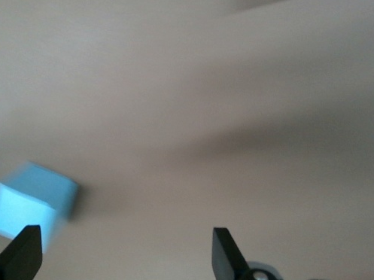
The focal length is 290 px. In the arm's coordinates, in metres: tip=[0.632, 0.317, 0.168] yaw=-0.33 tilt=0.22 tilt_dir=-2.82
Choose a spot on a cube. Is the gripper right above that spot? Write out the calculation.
Cube: at (29, 209)
Where the gripper would land: (163, 144)
Gap right in the image ≈ -0.132 m
Gap up in the image ≈ -0.058 m
Image right, in the arm's axes = (cos(yaw), sin(yaw)) = (cos(-0.33), sin(-0.33)) = (0.946, -0.324)
Image up, in the arm's axes = (-sin(yaw), cos(yaw)) = (0.324, 0.946)
Move = gap right × image right + gap up × image up = -0.132 × (0.946, -0.324) + (-0.058) × (0.324, 0.946) = (-0.144, -0.012) m
Target = tip + move = (0.632, 0.317) + (-0.144, -0.012) = (0.488, 0.305) m
Distance to move = √((-0.144)² + (-0.012)²) = 0.144 m
Lined up (within 0.02 m)? 0.144 ≥ 0.02, so no
